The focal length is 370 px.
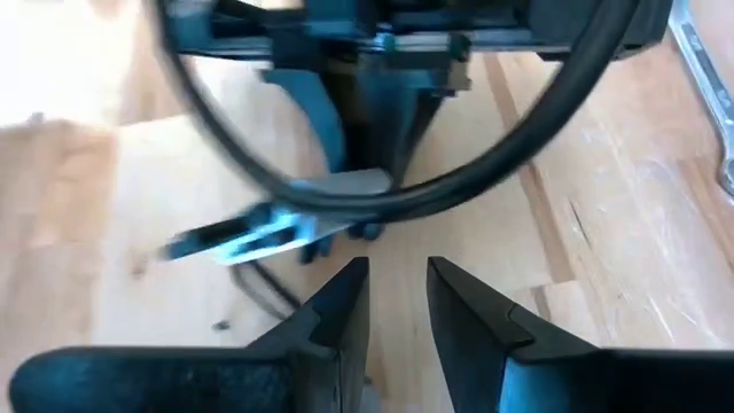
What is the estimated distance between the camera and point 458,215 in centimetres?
17.4

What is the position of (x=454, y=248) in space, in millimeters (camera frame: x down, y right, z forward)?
(18, 39, 168)

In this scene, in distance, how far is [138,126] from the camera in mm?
212

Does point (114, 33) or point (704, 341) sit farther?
point (114, 33)

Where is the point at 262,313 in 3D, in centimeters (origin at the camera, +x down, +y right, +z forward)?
(4.6, -4.8, 16.5)

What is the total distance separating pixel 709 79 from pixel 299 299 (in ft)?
0.742

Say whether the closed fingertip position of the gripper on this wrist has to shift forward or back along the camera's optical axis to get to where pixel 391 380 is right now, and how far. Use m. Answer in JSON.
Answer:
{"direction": "forward", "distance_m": 0.041}

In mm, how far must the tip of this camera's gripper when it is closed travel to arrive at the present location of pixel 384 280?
58

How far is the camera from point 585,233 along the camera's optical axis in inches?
6.48

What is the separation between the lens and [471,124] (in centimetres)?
19.1

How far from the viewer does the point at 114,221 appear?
0.190m

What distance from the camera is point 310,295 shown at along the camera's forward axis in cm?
16.6

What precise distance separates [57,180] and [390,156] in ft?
0.623

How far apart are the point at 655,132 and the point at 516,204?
0.261ft

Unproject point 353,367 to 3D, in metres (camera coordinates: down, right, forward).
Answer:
(0.030, -0.003, 0.071)

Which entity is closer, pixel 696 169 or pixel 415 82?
pixel 415 82

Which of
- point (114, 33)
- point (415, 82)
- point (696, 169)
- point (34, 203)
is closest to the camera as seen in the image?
point (415, 82)

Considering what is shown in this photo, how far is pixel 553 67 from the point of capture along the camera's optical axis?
20.0 centimetres

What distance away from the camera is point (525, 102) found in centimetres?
19.3

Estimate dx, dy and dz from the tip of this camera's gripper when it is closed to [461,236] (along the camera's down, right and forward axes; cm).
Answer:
(-0.7, 3.2, 6.0)

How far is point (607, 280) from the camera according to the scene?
15.7 centimetres

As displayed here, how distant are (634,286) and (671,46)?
0.136m

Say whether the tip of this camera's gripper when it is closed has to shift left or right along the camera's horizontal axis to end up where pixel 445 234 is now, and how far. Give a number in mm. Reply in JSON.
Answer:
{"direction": "right", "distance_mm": 25}

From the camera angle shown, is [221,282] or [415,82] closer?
[415,82]

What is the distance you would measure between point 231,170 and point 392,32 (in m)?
0.114

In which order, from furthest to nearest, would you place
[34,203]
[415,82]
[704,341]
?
1. [34,203]
2. [704,341]
3. [415,82]

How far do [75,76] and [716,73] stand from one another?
36.4cm
